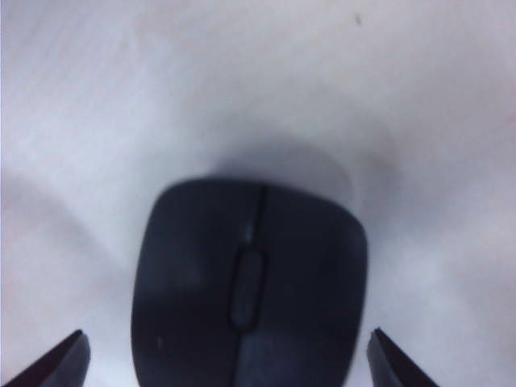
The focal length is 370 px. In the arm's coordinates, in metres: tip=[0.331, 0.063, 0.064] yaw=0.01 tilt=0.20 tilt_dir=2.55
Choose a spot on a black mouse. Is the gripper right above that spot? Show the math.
Black mouse: at (247, 283)
Spot straight below the gripper: (228, 335)
Error right in the picture ≈ 0.005 m
Error up in the picture ≈ 0.015 m
Picture right, in the arm's axes = (cos(yaw), sin(yaw)) = (cos(0.01), sin(0.01)) = (1.000, 0.010)
Picture up, in the arm's axes = (-sin(yaw), cos(yaw)) = (-0.010, 1.000)
Move = error right × picture right + error up × picture up = 0.005 × (1.000, 0.010) + 0.015 × (-0.010, 1.000) = (0.005, 0.015) m
Target = tip + move = (0.331, 0.063) + (0.005, 0.015) = (0.336, 0.078) m
Distance to move = √(0.005² + 0.015²) = 0.016 m
Lined up (within 0.02 m)? 0.016 < 0.02, so yes
